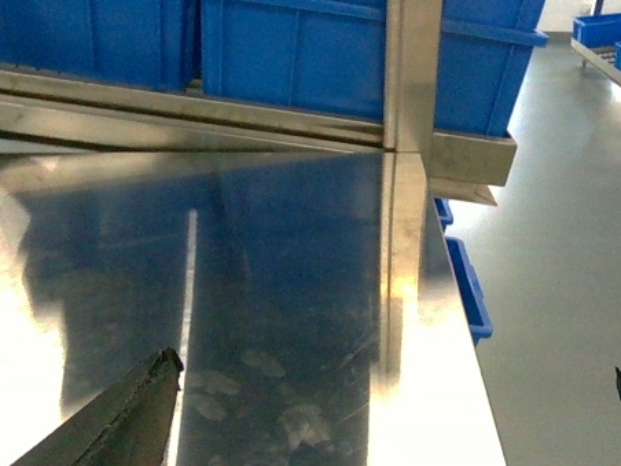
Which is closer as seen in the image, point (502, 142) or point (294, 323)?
point (294, 323)

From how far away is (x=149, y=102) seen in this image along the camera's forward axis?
78.2 cm

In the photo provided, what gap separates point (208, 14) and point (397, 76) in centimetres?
27.2

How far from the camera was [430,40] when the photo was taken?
0.662 m

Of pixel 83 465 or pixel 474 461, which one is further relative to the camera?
pixel 474 461

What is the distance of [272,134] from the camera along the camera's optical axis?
0.777 m

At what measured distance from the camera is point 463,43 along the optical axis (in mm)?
741

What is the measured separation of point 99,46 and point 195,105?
19.1 cm

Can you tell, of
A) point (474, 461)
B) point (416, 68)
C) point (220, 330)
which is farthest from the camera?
point (416, 68)

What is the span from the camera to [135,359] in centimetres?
40.6

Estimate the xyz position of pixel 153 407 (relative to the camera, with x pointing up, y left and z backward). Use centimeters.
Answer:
(-2.9, 2.6, -9.4)

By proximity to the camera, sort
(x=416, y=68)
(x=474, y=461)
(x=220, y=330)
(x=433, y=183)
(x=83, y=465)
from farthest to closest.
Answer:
1. (x=433, y=183)
2. (x=416, y=68)
3. (x=220, y=330)
4. (x=474, y=461)
5. (x=83, y=465)

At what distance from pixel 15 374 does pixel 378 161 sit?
0.476m

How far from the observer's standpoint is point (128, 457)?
0.284 feet

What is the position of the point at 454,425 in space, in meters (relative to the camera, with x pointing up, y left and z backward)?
(-0.121, -0.090, -0.338)

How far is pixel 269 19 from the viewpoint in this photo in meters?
0.748

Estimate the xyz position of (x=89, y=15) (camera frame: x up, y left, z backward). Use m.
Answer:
(0.312, 0.315, -0.815)

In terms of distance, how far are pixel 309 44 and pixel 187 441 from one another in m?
0.577

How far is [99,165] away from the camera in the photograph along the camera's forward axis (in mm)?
724

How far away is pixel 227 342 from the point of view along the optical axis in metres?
0.418

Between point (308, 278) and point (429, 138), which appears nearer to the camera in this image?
point (308, 278)

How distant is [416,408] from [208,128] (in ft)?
1.742

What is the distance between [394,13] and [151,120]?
352 millimetres
